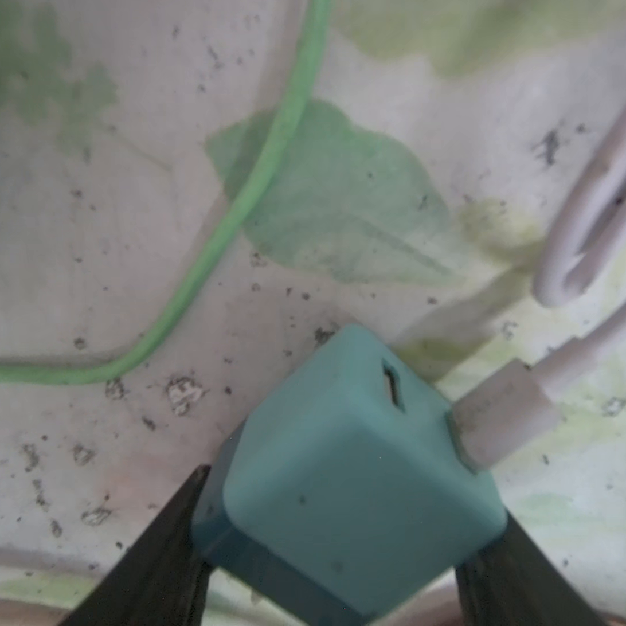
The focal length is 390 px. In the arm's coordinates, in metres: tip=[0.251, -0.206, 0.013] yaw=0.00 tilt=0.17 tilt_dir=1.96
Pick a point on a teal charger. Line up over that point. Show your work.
Teal charger: at (335, 443)
Spot straight below the gripper: (332, 492)
Offset right in the image: about 0.002 m
Offset up in the image: about 0.033 m
Image right, in the arm's axes = (cos(yaw), sin(yaw)) = (cos(0.00), sin(0.00)) = (1.000, 0.000)
Image up, in the arm's axes = (-sin(yaw), cos(yaw)) = (0.000, 1.000)
Move = offset right * image right + offset up * image up = 0.002 * (1.000, 0.000) + 0.033 * (0.000, 1.000) = (0.002, 0.033) m
Goal = tip + move = (0.251, -0.206) + (0.002, 0.033) = (0.253, -0.173) m
Distance to move = sqrt(0.002^2 + 0.033^2) = 0.033 m
Lined up to begin with (within 0.02 m)? 0.033 >= 0.02, so no
